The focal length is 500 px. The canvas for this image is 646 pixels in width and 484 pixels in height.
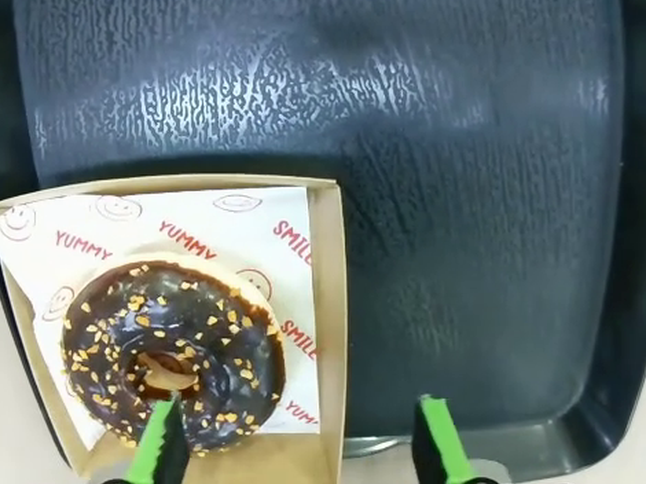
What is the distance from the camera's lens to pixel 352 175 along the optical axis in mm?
191

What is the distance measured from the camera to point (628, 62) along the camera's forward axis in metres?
0.173

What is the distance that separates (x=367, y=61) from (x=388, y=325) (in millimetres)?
110

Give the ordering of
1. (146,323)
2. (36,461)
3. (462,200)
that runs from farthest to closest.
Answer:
(36,461)
(462,200)
(146,323)

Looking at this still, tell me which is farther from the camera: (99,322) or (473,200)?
(473,200)

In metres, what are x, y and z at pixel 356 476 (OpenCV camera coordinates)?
(0.019, 0.119, 0.235)

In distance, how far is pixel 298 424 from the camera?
0.210m

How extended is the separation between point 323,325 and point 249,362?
0.032 meters

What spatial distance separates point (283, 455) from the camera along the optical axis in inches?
8.42

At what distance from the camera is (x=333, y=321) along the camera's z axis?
18.7cm

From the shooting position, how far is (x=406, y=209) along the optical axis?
0.196 m

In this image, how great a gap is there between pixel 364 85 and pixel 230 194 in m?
0.065

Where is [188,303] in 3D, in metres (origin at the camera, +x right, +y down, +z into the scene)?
(-0.046, 0.021, 0.168)

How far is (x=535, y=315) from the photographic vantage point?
212 millimetres

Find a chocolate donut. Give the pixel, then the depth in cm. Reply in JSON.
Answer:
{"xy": [180, 355], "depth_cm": 17.5}

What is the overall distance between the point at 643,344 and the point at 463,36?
6.11 inches

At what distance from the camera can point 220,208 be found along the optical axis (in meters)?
0.167
